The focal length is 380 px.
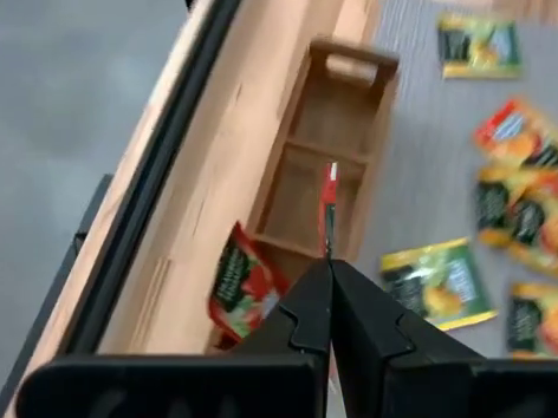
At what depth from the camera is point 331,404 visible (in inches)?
10.73

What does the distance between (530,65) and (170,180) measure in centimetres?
35.0

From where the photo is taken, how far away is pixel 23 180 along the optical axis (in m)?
1.235

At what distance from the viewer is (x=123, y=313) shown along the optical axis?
0.969ft

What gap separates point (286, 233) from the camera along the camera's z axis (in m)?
0.305

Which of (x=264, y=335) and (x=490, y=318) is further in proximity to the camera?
(x=490, y=318)

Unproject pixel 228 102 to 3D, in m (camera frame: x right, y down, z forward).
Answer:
(-0.045, -0.096, 0.349)

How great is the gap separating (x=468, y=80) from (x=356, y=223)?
0.199 metres

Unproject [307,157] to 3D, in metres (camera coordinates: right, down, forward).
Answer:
(0.023, -0.039, 0.294)

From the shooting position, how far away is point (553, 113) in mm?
336

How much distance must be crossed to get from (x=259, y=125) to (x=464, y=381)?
31.9 centimetres

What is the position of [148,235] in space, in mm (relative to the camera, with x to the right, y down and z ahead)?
(-104, 21, 313)

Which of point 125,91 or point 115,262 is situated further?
point 125,91

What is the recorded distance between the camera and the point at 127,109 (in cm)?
129.8

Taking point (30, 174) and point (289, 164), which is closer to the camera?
point (289, 164)

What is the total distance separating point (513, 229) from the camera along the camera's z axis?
0.990 feet

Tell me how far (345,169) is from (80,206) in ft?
3.670

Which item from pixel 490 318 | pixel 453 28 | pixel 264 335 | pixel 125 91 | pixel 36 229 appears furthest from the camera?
pixel 125 91

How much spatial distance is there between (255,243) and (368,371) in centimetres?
19.9

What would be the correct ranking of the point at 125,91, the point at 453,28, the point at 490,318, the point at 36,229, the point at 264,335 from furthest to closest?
the point at 125,91 > the point at 36,229 > the point at 453,28 > the point at 490,318 > the point at 264,335

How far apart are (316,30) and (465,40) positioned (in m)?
0.145

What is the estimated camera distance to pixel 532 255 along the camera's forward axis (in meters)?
0.296

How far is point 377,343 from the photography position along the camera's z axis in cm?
6.2
